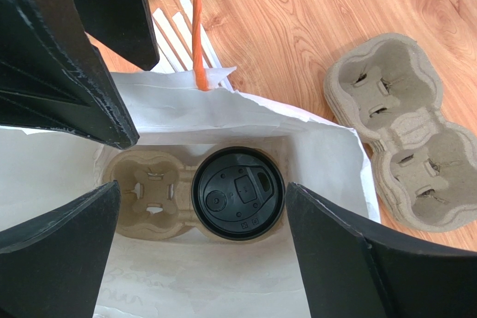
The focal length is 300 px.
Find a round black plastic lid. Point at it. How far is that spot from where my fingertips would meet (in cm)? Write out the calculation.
Where the fingertips would meet: at (201, 188), depth ≈ 14.9 cm
Round black plastic lid: at (238, 183), depth ≈ 27.7 cm
Ahead = object depth − fingertip depth = 27.7 − 14.9 = 12.8 cm
Right of the fingertips ≈ 3.3 cm
Down from the fingertips ≈ 1.0 cm
Total distance = √(ahead² + right² + down²) = √(12.8² + 3.3² + 1.0²) = 13.3 cm
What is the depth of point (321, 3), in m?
0.394
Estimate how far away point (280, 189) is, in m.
0.269
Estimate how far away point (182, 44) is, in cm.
40.5
